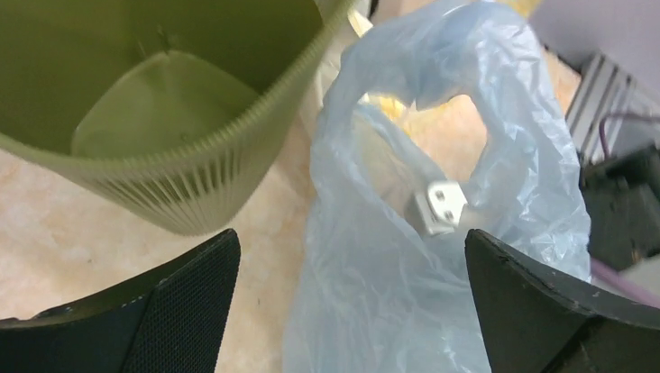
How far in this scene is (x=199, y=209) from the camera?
11.13 inches

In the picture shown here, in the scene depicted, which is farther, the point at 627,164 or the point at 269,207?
the point at 269,207

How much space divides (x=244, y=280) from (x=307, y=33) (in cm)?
26.6

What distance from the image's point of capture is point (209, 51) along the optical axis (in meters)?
0.476

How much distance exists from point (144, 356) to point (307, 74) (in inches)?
5.96

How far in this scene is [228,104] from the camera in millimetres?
487

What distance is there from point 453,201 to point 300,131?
26.0 centimetres

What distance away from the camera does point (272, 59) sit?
0.425 meters

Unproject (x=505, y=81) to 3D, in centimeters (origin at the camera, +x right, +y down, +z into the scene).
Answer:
(9.2, -5.5, 19.9)

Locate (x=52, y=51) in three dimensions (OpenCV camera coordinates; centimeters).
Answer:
(-24.6, -12.0, 35.9)

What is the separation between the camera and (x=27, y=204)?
414 millimetres

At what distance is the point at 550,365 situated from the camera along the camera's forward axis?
82mm

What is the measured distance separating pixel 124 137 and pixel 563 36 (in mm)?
722

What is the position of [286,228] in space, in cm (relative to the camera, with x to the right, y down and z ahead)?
(-5.1, 4.9, 46.2)

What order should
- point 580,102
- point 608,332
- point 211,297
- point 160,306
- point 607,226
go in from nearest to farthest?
point 608,332 < point 160,306 < point 211,297 < point 607,226 < point 580,102

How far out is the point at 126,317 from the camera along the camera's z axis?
79 mm

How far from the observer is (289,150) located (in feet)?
1.609

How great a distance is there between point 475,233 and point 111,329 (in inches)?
4.44

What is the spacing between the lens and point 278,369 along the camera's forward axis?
417 millimetres

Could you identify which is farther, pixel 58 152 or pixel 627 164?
pixel 58 152

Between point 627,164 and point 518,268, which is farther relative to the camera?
point 627,164

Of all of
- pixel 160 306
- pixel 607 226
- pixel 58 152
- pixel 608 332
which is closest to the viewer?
pixel 608 332

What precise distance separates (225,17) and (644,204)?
40.2cm
